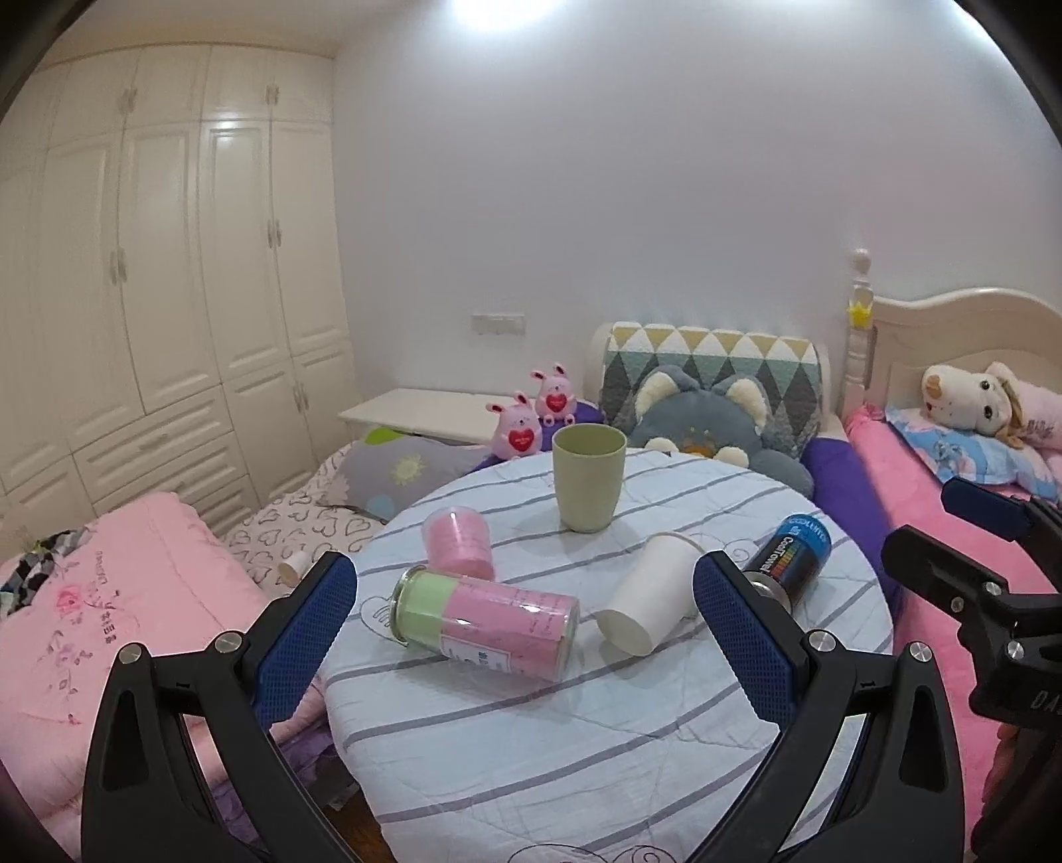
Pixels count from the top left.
Input: If a photographer sorted just the white paper cup near (650, 601) and the pale green cup near (588, 486) into near and far layers, would the pale green cup near (588, 486) go in the foreground or the background?
Output: The background
Input: Suppose a leash fixed at the camera lets a toy go as far as the white paper cup near (650, 601) at most. Could the toy get to the pale green cup near (588, 486)?
Output: No
